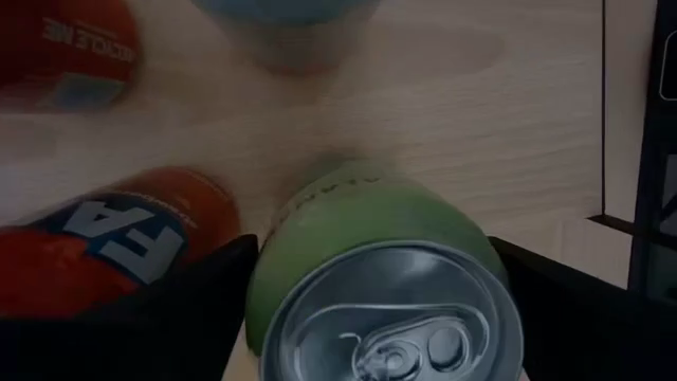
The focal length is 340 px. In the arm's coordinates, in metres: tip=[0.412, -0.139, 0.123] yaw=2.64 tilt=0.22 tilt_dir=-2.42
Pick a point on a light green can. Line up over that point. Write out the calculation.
Light green can: at (381, 286)
Going straight down, the gripper lands at: (372, 253)
Offset right in the image: about -0.004 m
Offset up in the image: about 0.003 m
Image right, in the arm's axes = (cos(yaw), sin(yaw)) = (cos(2.64), sin(2.64)) = (-0.877, 0.481)
Image up, in the arm's axes = (-sin(yaw), cos(yaw)) = (-0.481, -0.877)
Move = offset right * image right + offset up * image up = -0.004 * (-0.877, 0.481) + 0.003 * (-0.481, -0.877) = (0.002, -0.005) m
New position = tip + move = (0.412, -0.139) + (0.002, -0.005) = (0.414, -0.144) m
Distance to move = sqrt(0.002^2 + (-0.005)^2) = 0.005 m
Lined up to begin with (within 0.02 m)? 0.005 < 0.02, so yes
